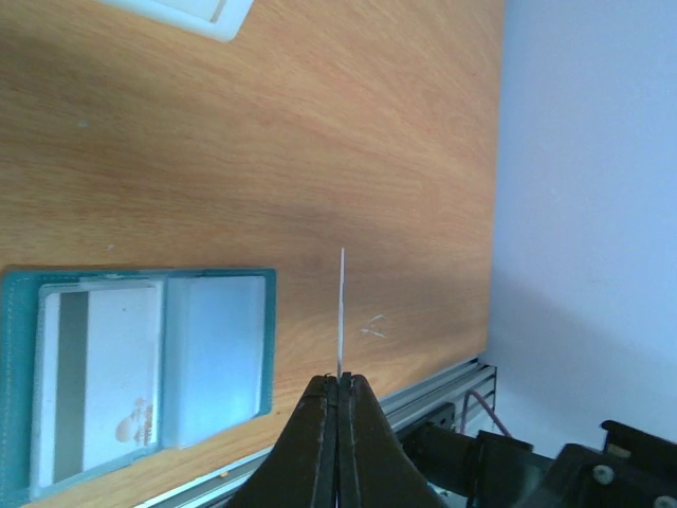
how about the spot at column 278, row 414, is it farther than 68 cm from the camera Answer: no
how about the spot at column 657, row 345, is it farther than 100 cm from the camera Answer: no
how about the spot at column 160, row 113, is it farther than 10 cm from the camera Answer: yes
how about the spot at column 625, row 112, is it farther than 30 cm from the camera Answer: yes
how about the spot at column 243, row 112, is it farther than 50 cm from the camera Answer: no
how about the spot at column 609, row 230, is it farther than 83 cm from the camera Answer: no
